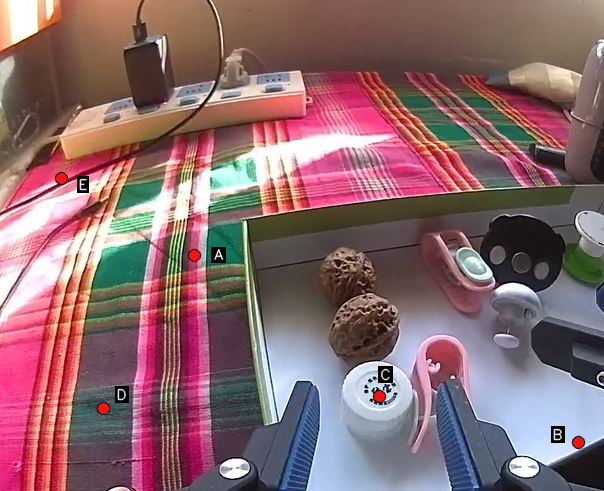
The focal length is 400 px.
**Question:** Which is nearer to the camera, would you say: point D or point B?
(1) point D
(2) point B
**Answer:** (2)

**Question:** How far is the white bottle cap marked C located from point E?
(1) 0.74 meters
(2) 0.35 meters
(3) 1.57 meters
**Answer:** (2)

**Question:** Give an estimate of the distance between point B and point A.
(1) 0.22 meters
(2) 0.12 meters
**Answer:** (1)

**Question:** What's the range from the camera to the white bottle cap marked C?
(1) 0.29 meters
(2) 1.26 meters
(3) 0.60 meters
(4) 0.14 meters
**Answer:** (4)

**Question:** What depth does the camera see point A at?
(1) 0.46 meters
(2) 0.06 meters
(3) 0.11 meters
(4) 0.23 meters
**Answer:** (4)

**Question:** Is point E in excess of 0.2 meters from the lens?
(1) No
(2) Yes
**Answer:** (2)

